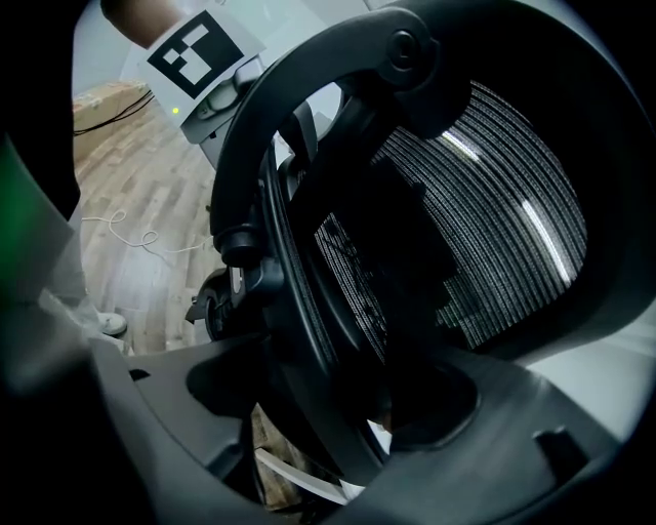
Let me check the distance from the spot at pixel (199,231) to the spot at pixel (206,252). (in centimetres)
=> 20.6 centimetres
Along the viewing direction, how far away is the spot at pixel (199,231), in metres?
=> 1.017 metres
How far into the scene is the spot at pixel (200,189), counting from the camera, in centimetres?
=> 118.1 centimetres
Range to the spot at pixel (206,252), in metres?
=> 0.997 metres
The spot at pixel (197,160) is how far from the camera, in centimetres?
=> 128.1 centimetres
